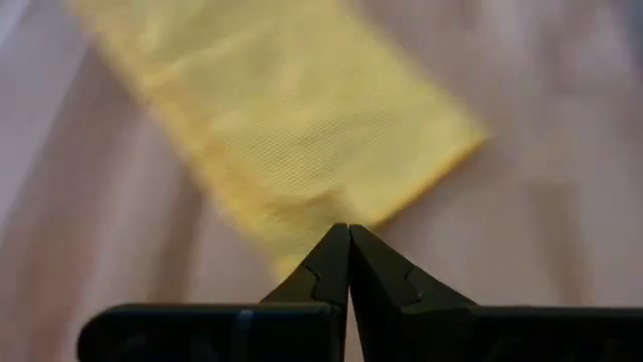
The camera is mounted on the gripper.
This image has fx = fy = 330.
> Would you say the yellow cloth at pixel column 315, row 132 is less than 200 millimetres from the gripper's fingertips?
yes
